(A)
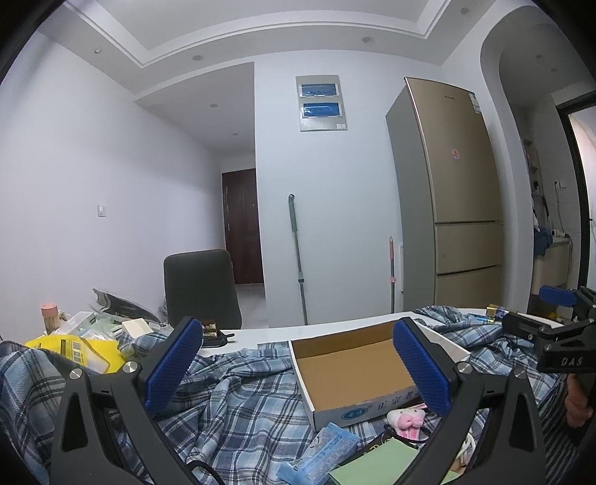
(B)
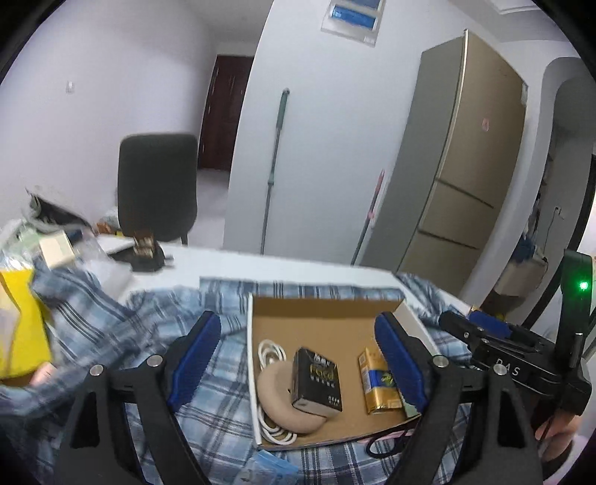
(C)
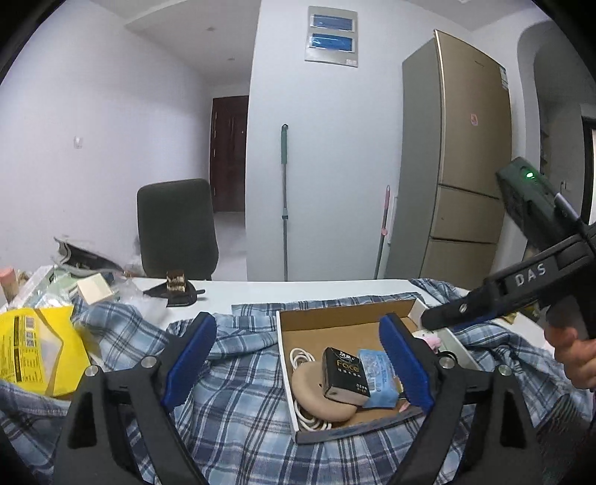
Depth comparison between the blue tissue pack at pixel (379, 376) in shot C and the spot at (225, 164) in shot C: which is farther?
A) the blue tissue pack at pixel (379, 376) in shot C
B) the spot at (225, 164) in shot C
B
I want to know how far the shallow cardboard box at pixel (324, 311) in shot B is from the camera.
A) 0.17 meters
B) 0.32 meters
B
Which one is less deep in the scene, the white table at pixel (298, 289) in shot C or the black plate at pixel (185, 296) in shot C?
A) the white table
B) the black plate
B
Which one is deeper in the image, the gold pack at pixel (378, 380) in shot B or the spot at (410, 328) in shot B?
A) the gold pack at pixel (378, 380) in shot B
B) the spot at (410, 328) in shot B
B
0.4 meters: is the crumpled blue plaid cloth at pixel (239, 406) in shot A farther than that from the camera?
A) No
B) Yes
A
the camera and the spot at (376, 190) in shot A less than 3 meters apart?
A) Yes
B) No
A
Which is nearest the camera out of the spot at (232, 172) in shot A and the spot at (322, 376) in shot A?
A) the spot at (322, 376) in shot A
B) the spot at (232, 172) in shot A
A
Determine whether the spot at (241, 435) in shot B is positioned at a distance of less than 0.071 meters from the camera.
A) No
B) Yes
A
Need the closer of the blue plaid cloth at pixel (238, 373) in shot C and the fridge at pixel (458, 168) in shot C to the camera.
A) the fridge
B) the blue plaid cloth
B
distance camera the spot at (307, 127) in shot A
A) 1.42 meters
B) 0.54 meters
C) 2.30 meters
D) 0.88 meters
A
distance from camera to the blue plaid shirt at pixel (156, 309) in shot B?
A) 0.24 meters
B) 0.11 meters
A
